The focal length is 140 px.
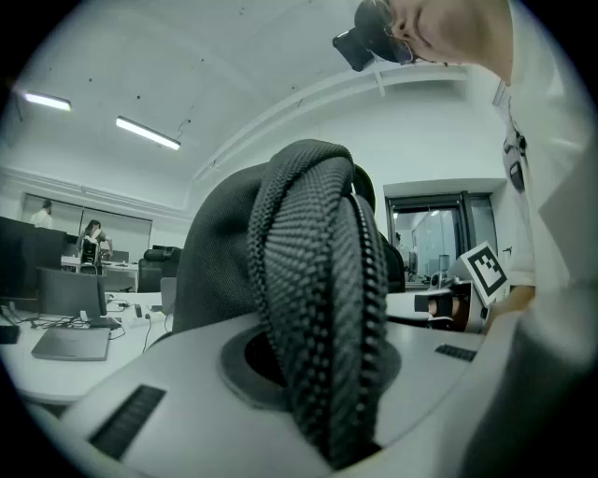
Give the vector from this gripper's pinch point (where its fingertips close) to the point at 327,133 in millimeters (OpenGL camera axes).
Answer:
(302, 1240, -1262)

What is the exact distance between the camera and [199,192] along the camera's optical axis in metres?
2.89

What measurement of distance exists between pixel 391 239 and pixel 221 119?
293.4cm

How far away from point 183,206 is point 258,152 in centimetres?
208.2

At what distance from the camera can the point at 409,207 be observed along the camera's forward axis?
1035 millimetres

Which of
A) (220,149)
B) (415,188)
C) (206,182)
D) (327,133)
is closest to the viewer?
(415,188)

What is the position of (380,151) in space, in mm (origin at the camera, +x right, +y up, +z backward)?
(735, 784, -1069)

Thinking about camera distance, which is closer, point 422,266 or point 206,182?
point 422,266

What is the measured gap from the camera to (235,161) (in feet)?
7.51

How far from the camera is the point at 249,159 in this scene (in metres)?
2.06

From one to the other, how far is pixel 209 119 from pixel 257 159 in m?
1.18

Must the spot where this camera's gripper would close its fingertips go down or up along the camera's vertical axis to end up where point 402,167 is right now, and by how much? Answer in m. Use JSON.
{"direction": "up", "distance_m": 0.643}

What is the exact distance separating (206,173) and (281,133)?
1742mm

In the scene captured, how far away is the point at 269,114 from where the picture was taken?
50.32 inches

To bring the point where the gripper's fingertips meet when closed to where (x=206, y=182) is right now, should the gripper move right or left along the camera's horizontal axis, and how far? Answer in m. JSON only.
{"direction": "left", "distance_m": 2.192}

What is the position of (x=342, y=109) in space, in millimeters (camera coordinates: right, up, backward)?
(502, 1521, -1298)

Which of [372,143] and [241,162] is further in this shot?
[241,162]

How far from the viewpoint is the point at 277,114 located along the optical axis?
4.448ft

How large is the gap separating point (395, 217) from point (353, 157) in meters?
0.68

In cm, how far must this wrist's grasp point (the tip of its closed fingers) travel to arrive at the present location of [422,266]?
129.1

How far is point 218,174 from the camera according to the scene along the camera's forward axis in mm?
2609

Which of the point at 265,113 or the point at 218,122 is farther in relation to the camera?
the point at 218,122

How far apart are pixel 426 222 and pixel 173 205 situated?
4.14 metres

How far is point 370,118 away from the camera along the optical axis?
1129 millimetres

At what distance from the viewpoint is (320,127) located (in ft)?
4.68

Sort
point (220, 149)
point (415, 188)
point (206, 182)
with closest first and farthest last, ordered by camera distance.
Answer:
point (415, 188), point (220, 149), point (206, 182)

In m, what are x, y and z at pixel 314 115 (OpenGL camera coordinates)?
(0.185, 1.586, -1.486)
